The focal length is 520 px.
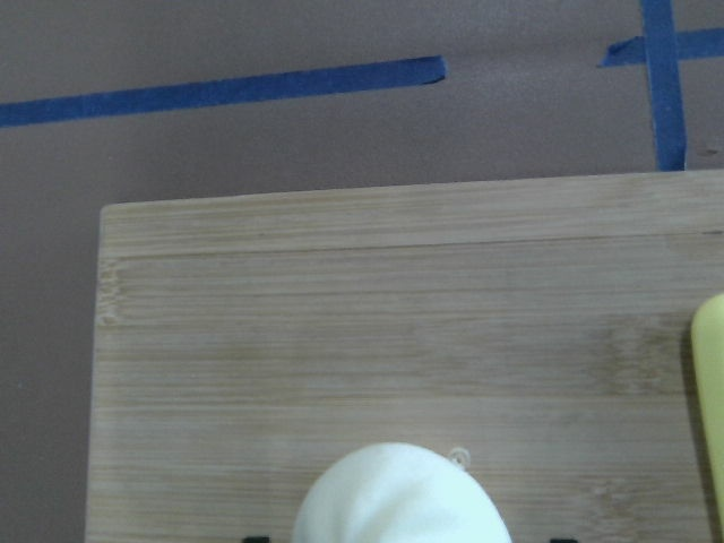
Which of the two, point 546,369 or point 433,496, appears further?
point 546,369

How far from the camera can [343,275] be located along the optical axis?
0.546ft

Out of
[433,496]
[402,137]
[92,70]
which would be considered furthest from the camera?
[92,70]

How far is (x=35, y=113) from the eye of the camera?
0.20m

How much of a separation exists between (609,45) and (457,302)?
0.335 ft

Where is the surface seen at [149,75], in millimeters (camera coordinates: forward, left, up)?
(197, 81, 74)

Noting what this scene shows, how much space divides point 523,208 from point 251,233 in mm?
87

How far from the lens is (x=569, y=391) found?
15.2cm

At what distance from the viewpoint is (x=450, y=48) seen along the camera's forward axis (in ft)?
0.60

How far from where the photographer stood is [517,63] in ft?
0.59

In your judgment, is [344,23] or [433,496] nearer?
[433,496]

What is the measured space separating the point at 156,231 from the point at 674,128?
0.569 feet

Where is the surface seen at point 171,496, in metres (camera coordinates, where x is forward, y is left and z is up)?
(0.164, 0.060, -0.071)

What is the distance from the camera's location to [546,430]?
0.496 ft

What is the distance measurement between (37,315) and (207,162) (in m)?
0.08

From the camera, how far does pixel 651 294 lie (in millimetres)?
152

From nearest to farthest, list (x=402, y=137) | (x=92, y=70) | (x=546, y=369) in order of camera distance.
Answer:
(x=546, y=369) < (x=402, y=137) < (x=92, y=70)

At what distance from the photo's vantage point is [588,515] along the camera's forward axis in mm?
146

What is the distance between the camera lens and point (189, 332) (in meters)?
0.17

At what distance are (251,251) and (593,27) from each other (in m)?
0.14

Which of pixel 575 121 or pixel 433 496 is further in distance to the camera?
pixel 575 121

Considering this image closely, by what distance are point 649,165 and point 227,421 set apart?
0.16 metres

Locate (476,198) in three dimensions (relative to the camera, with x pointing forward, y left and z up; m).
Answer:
(0.164, -0.035, 0.022)
